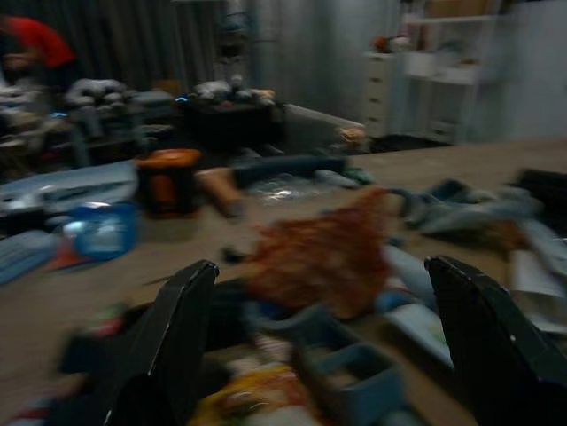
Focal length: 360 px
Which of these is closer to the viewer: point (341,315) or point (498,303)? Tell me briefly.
It looks like point (498,303) is nearer.
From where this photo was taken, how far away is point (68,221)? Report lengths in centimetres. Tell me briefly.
Approximately 44.2 cm.
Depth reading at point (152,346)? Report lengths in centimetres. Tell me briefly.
Estimated at 7.0 cm.
